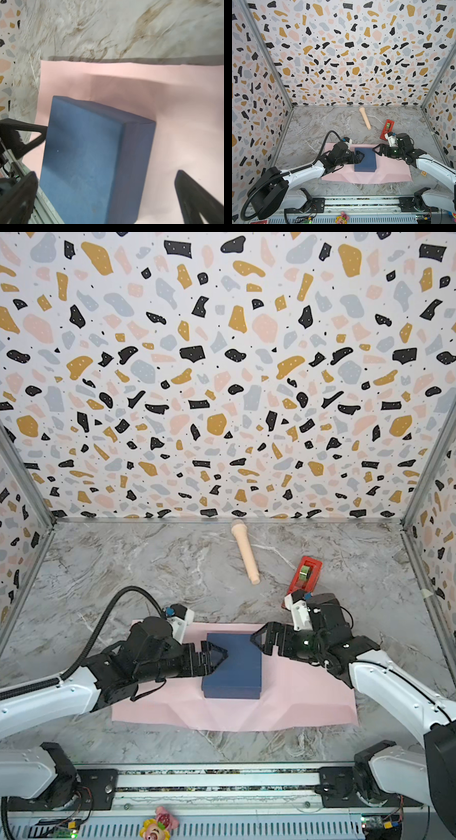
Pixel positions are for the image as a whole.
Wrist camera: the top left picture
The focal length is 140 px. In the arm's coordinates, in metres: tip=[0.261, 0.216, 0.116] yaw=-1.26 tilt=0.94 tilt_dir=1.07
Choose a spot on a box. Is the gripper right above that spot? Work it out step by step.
Box: pixel (93, 158)
Where the gripper would land: (162, 153)
Error right in the image ≈ -0.039 m
Error up in the image ≈ 0.001 m
Image right, in the arm's axes = (cos(yaw), sin(yaw)) = (cos(-1.26), sin(-1.26)) = (0.306, -0.952)
Image up, in the arm's axes = (-sin(yaw), cos(yaw)) = (0.952, 0.306)
Move = error right * image right + error up * image up = -0.039 * (0.306, -0.952) + 0.001 * (0.952, 0.306) = (-0.011, 0.037) m
Goal = tip + move = (0.261, 0.216) + (-0.011, 0.037) = (0.250, 0.253) m
Length of the move = sqrt((-0.011)^2 + 0.037^2) = 0.039 m
Lined up (within 0.02 m)? 0.039 >= 0.02, so no
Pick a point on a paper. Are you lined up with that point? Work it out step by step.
Paper: pixel (222, 126)
Where the gripper would land: (162, 153)
Error right in the image ≈ 0.059 m
Error up in the image ≈ 0.030 m
Image right, in the arm's axes = (cos(yaw), sin(yaw)) = (cos(-1.26), sin(-1.26)) = (0.306, -0.952)
Image up, in the arm's axes = (-sin(yaw), cos(yaw)) = (0.952, 0.306)
Move = error right * image right + error up * image up = 0.059 * (0.306, -0.952) + 0.030 * (0.952, 0.306) = (0.047, -0.047) m
Goal = tip + move = (0.261, 0.216) + (0.047, -0.047) = (0.308, 0.169) m
Length of the move = sqrt(0.047^2 + (-0.047)^2) = 0.066 m
Lined up (within 0.02 m)? 0.066 >= 0.02, so no
